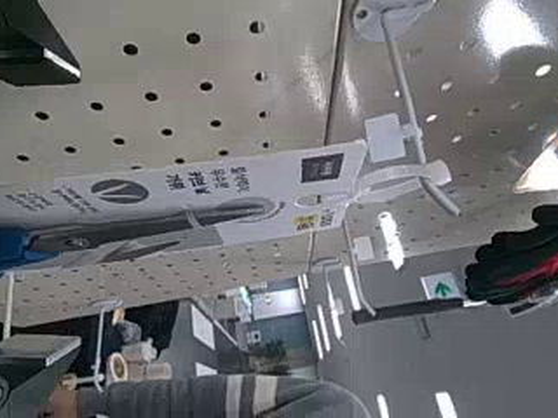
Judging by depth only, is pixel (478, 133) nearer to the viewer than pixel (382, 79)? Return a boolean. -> false
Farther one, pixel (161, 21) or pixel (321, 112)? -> Farther: pixel (321, 112)
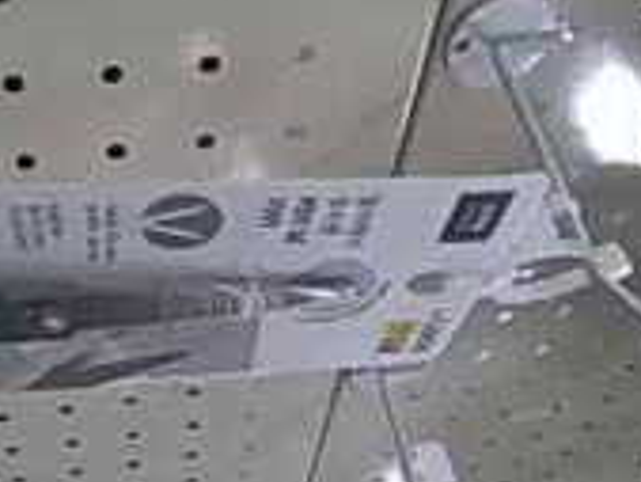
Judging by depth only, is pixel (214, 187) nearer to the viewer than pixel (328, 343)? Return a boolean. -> true
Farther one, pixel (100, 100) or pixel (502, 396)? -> Farther: pixel (502, 396)
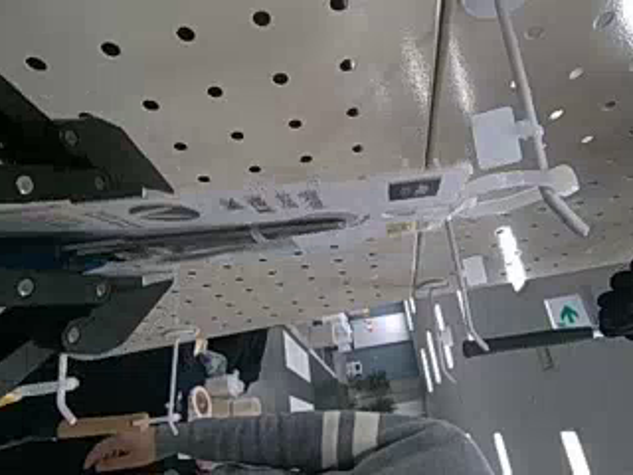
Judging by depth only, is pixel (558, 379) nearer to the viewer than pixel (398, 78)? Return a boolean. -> false
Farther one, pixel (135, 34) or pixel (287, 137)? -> Farther: pixel (287, 137)
